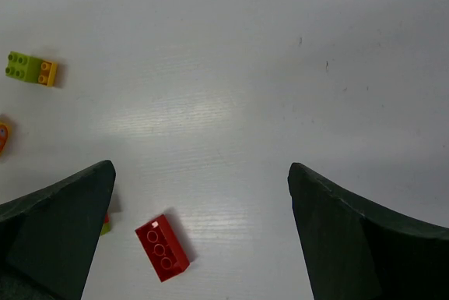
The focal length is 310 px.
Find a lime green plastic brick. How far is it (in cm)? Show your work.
Pixel: (23, 68)
Edges: (7, 63), (40, 72)
Size in the image = sqrt((40 - 7)^2 + (72 - 63)^2) = 34 px
Physical size: about 3.9 cm
Distance from the camera = focal length * physical size / size in the image = 310 * 3.9 / 34 = 35.6 cm
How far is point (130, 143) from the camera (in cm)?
36.4
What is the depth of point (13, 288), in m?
0.077
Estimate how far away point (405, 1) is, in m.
0.280
